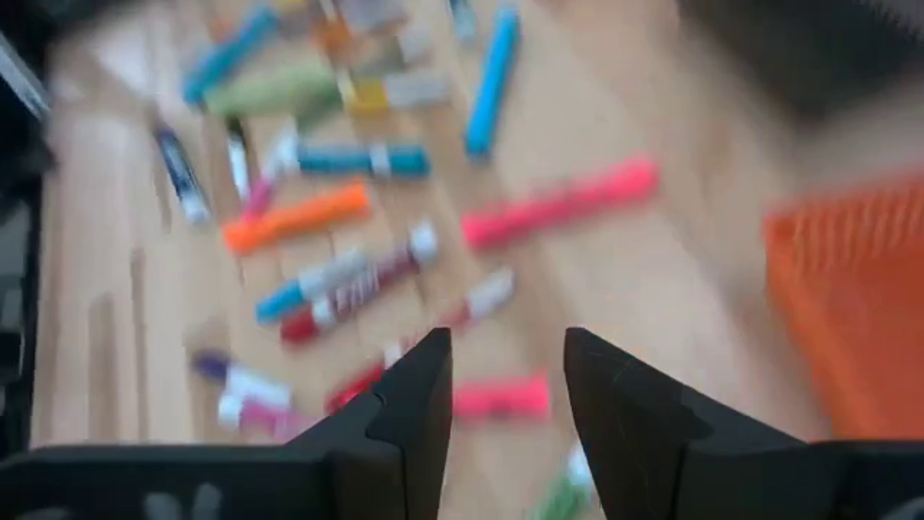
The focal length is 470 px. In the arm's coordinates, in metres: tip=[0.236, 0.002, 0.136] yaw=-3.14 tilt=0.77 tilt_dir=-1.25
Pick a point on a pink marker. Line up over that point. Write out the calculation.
Pink marker: pixel (627, 182)
Where the gripper would land: (568, 398)
Error right in the picture ~ 0.043 m
Error up in the picture ~ 0.120 m
Picture right, in the arm's axes = (cos(yaw), sin(yaw)) = (cos(-3.14), sin(-3.14)) = (-1.000, -0.002)
Picture up, in the arm's axes = (-sin(yaw), cos(yaw)) = (0.002, -1.000)
Move = error right * picture right + error up * picture up = 0.043 * (-1.000, -0.002) + 0.120 * (0.002, -1.000) = (-0.043, -0.120) m
New position = tip + move = (0.236, 0.002) + (-0.043, -0.120) = (0.193, -0.118) m
Length of the move = sqrt((-0.043)**2 + (-0.120)**2) = 0.127 m
Lined up already (within 0.02 m)? 0.127 >= 0.02, so no
